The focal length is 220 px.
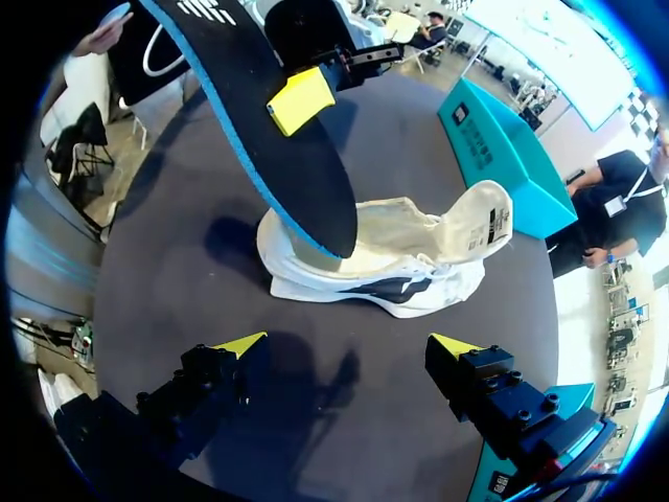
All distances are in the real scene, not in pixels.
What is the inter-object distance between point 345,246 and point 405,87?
640 millimetres

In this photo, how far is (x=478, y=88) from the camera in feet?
1.252

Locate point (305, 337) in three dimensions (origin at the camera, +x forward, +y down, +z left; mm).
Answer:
(234, 90, 49)

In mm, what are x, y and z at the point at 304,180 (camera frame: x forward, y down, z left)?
(114, -42, 24)

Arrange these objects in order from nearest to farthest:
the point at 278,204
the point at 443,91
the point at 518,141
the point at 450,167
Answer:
the point at 278,204 → the point at 450,167 → the point at 518,141 → the point at 443,91

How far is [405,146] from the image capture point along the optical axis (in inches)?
15.20

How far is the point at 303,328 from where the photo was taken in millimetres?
236

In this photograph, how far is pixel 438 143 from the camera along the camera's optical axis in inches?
16.76

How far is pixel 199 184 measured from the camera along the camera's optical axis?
25.7cm

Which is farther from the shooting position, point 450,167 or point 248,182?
point 450,167

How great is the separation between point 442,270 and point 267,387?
0.225 metres

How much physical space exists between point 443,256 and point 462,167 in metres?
0.319

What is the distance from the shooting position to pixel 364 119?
38.7 cm

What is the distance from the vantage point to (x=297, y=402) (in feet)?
0.673

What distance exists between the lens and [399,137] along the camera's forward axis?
39.4cm

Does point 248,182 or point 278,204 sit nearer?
point 278,204

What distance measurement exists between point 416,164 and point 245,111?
36.8cm

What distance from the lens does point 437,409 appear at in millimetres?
237

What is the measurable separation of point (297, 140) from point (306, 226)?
0.165ft

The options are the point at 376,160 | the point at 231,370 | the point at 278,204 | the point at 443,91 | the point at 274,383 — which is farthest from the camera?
the point at 443,91

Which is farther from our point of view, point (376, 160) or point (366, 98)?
point (366, 98)

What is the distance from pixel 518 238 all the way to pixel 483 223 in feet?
1.199

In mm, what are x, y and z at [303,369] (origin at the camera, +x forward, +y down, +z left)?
(221, 126, 51)
